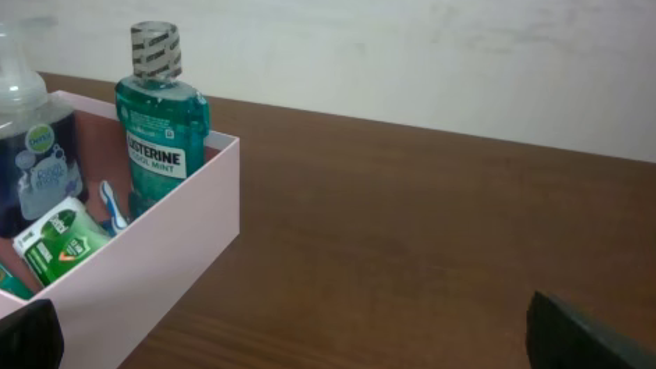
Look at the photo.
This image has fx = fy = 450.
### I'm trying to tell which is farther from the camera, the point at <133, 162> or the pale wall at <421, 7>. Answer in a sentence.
The pale wall at <421, 7> is more distant.

